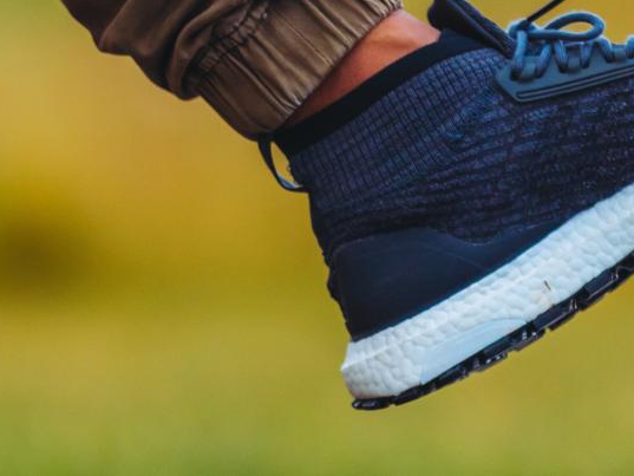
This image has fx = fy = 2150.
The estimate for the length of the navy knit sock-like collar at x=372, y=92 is 102 millimeters.
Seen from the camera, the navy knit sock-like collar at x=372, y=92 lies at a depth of 1007 millimeters.
